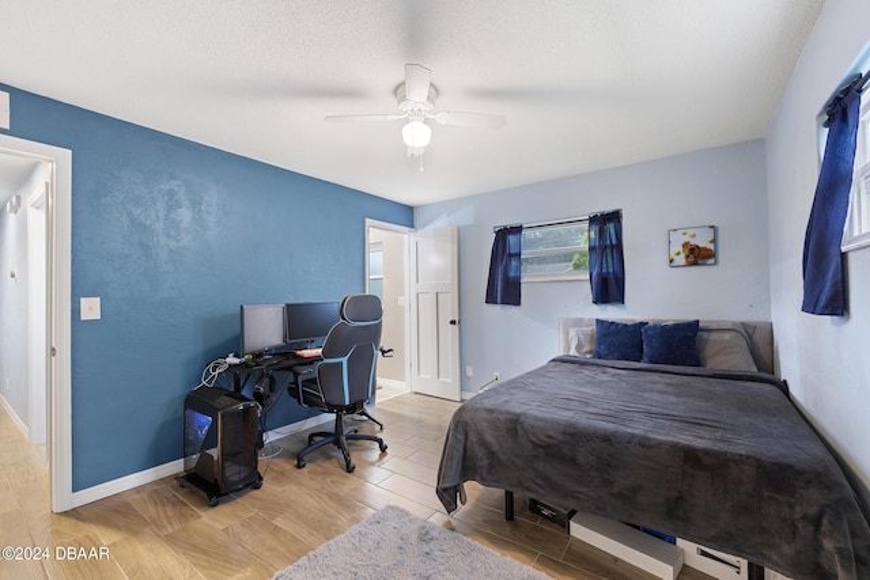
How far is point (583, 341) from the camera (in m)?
3.355
